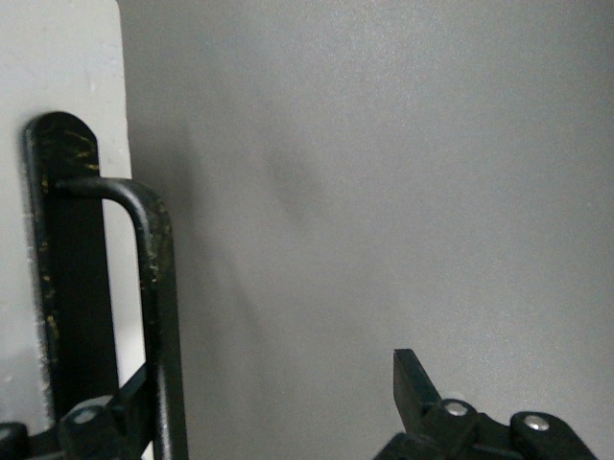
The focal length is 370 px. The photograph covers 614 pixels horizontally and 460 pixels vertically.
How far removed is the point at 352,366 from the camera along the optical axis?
28.1cm

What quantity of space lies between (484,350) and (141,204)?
0.835 feet

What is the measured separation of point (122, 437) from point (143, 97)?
249 mm

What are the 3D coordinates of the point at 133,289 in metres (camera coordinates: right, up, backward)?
(-0.075, -0.024, -0.157)

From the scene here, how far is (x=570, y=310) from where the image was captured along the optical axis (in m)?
0.259

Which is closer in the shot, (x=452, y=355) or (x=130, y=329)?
(x=130, y=329)

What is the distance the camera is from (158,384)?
11.8 centimetres

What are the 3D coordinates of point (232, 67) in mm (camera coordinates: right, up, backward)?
(-55, 118, -262)

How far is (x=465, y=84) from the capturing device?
24.7 cm

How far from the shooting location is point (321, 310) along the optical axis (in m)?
0.278

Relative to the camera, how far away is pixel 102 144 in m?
0.146

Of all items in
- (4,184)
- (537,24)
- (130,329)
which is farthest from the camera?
(537,24)

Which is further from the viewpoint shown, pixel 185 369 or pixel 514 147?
pixel 185 369

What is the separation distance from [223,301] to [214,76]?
0.545ft

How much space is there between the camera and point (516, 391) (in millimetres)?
270

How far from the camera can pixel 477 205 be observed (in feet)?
0.842

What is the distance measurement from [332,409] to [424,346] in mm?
87

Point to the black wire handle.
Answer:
[154, 288]
